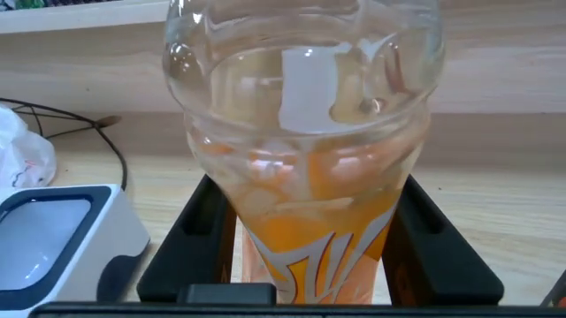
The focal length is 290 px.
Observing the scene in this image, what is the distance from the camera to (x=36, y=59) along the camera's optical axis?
1.628 feet

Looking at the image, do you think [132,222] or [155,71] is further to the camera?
[155,71]

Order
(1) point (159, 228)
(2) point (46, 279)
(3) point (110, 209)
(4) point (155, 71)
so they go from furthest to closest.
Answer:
(4) point (155, 71), (1) point (159, 228), (3) point (110, 209), (2) point (46, 279)

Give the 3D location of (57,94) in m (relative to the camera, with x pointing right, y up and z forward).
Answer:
(-0.418, 0.120, 0.535)

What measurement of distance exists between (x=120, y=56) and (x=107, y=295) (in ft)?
1.333

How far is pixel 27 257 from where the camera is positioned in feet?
0.611

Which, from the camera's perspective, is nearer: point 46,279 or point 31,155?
point 46,279

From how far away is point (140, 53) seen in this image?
0.460 meters

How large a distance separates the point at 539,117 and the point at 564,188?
0.453 feet

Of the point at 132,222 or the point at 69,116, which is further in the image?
the point at 69,116

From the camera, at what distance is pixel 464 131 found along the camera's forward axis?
362mm

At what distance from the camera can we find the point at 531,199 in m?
0.267

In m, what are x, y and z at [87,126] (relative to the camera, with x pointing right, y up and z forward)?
(-0.332, 0.055, 0.492)

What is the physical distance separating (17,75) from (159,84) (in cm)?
27.7

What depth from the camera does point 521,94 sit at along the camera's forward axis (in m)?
0.367

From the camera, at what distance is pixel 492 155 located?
32.0 cm

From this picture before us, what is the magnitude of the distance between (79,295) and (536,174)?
40.4 cm

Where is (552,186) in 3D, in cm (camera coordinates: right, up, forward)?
(26.0, -2.7, 27.6)

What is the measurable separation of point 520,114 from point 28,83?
0.798 m

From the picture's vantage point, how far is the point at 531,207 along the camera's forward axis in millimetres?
260

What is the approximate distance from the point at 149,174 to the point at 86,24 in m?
0.190

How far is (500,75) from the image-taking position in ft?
1.176

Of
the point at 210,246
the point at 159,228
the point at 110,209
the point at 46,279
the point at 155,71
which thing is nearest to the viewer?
the point at 210,246
